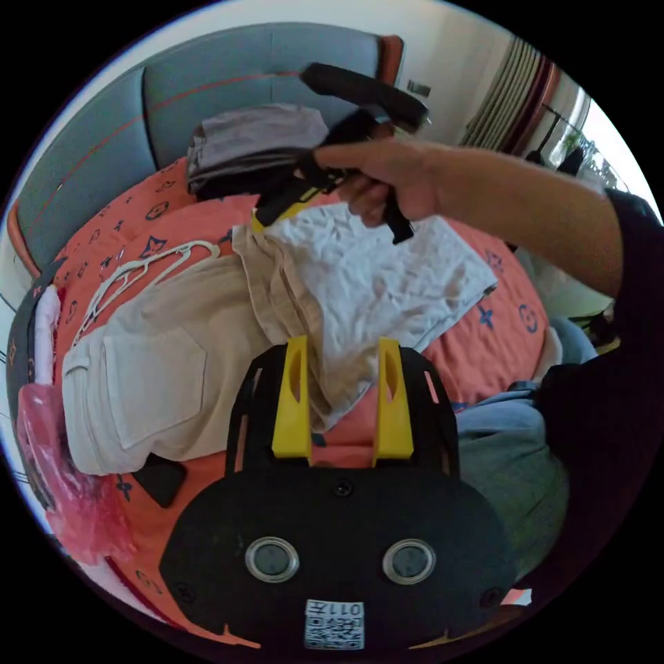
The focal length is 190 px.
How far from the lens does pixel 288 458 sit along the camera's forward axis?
0.198 ft

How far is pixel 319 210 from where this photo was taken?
23.7cm

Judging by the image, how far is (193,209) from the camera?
0.887 ft

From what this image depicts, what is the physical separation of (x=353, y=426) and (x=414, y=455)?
0.135 metres

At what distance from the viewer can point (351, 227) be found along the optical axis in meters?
0.233

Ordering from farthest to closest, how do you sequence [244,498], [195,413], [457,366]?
[457,366] → [195,413] → [244,498]

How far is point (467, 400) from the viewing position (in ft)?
0.708

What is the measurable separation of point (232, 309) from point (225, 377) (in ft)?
0.260

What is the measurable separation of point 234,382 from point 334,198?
0.367 meters

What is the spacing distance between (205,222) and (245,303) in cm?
21.5

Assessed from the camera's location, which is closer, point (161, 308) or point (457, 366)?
point (161, 308)

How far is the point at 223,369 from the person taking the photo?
17.1cm

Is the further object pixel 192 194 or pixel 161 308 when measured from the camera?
pixel 192 194

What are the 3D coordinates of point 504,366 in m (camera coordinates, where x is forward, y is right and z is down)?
(0.242, 0.275, 0.046)

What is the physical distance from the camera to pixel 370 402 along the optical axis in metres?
0.198

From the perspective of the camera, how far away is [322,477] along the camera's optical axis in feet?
0.160

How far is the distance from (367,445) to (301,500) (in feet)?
0.522

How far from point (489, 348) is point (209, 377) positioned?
14.62 inches

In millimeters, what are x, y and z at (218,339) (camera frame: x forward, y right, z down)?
(183, -123, 2)

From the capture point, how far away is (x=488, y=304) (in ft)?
0.899

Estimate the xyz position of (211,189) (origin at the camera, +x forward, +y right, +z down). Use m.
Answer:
(0.268, -0.241, -0.291)

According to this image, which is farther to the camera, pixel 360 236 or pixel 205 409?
pixel 360 236

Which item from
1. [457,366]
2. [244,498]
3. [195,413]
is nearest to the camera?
[244,498]
